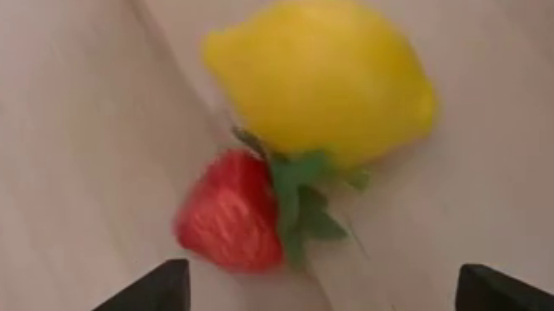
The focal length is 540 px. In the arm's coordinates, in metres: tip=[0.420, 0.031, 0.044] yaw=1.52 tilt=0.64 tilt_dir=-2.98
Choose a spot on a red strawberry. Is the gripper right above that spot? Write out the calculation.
Red strawberry: at (228, 214)
Spot straight below the gripper: (327, 300)
Error right in the image ≈ -0.022 m
Error up in the image ≈ 0.018 m
Image right, in the arm's axes = (cos(yaw), sin(yaw)) = (cos(1.52), sin(1.52)) = (0.051, 0.999)
Image up, in the arm's axes = (-sin(yaw), cos(yaw)) = (-0.999, 0.051)
Move = error right · image right + error up · image up = -0.022 · (0.051, 0.999) + 0.018 · (-0.999, 0.051) = (-0.019, -0.021) m
Target = tip + move = (0.420, 0.031) + (-0.019, -0.021) = (0.401, 0.010) m
Length of the move = √((-0.019)² + (-0.021)²) = 0.028 m
Lined up (within 0.02 m)? 0.028 ≥ 0.02, so no
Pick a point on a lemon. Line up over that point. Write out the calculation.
Lemon: at (317, 69)
Spot straight below the gripper: (327, 300)
Error right in the image ≈ 0.001 m
Error up in the image ≈ 0.048 m
Image right, in the arm's axes = (cos(yaw), sin(yaw)) = (cos(1.52), sin(1.52)) = (0.051, 0.999)
Image up, in the arm's axes = (-sin(yaw), cos(yaw)) = (-0.999, 0.051)
Move = error right · image right + error up · image up = 0.001 · (0.051, 0.999) + 0.048 · (-0.999, 0.051) = (-0.048, 0.003) m
Target = tip + move = (0.420, 0.031) + (-0.048, 0.003) = (0.372, 0.034) m
Length of the move = √((-0.048)² + 0.003²) = 0.048 m
Already lined up (within 0.02 m)? 0.048 ≥ 0.02, so no
